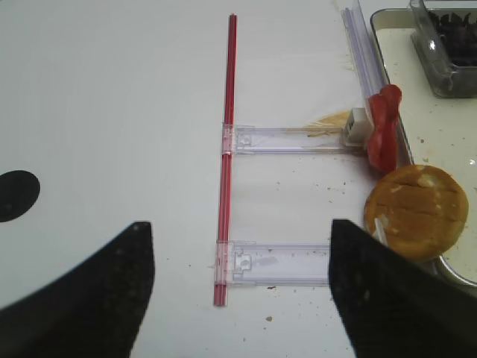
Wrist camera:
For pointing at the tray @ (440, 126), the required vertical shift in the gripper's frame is down.
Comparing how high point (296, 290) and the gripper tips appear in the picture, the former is lower.
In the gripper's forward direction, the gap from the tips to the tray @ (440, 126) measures 26.0 cm.
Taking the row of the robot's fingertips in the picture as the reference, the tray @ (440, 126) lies above it.
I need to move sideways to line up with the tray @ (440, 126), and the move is 20.7 cm right.
